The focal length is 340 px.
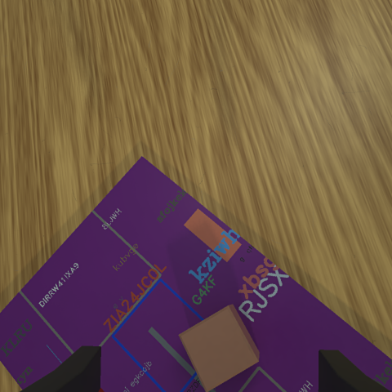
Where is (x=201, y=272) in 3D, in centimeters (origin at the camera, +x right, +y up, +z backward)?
(0.4, -5.0, -22.1)

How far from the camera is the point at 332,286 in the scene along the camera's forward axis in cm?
21.2

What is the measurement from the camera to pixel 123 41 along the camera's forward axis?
299 mm

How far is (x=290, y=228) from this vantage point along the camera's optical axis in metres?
0.227

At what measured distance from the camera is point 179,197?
0.238 meters

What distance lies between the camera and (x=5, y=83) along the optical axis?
0.311 m

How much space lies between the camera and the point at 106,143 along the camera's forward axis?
274 millimetres

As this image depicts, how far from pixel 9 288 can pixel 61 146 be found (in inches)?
4.52

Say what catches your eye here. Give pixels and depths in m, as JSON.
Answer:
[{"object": "cube", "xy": [219, 347], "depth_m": 0.177}, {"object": "book", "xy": [163, 290], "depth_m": 0.223}]

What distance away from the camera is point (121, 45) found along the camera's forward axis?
298 millimetres

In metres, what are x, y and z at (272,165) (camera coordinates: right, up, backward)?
(0.055, 0.022, -0.242)

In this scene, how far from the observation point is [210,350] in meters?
0.178
